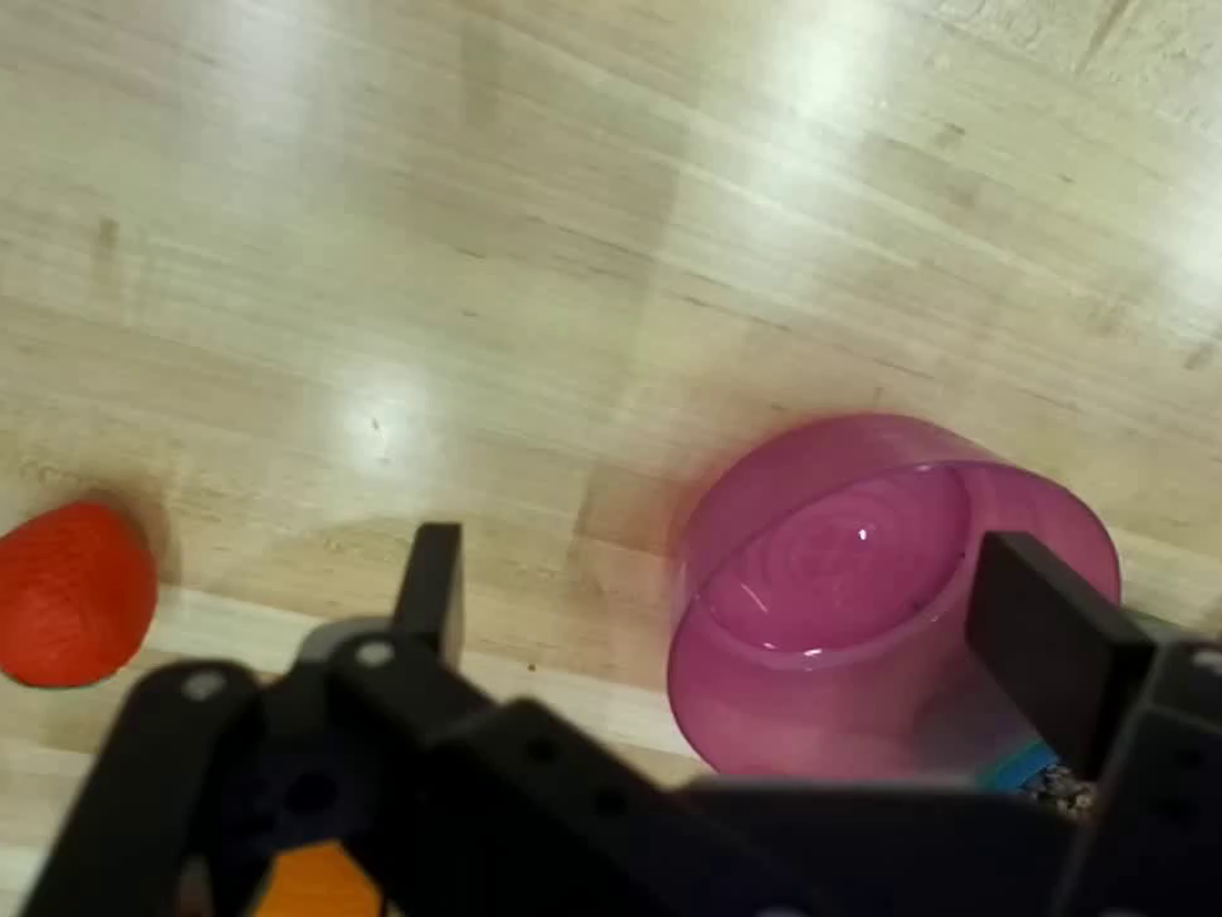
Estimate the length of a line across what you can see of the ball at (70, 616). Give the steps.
Actual span ≈ 4.4 cm
Edge pixels: (24, 522), (102, 679)
Span in the image = sqrt((102 - 24)^2 + (679 - 522)^2) = 175 px
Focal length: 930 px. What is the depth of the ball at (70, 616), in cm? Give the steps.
Distance = focal length * actual span / span in the image = 930 * 4.4 / 175 = 23.4 cm
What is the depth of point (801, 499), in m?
0.232
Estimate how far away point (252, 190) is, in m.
0.214
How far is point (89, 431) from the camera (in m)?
0.243
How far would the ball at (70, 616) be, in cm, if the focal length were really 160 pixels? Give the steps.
Distance = focal length * actual span / span in the image = 160 * 4.4 / 175 = 4.0 cm
